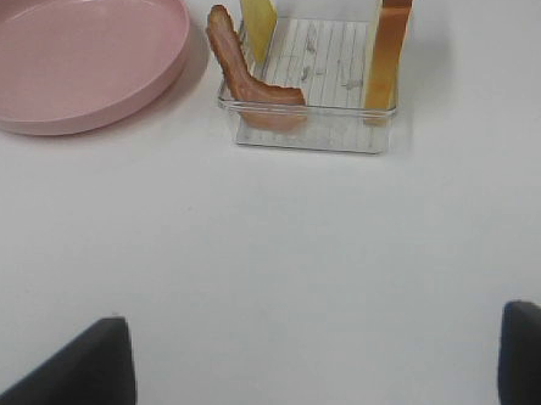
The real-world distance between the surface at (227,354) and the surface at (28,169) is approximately 22.3 cm.
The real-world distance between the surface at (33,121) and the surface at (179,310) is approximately 19.6 cm.
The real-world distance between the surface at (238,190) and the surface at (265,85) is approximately 8.7 cm.
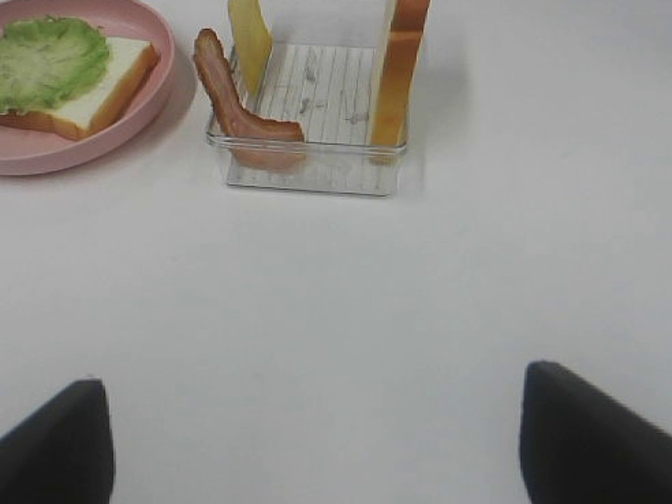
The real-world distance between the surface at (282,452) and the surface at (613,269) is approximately 23.2 cm.
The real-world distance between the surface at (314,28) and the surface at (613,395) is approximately 37.1 cm.
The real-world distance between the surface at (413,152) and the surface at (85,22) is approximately 28.5 cm.
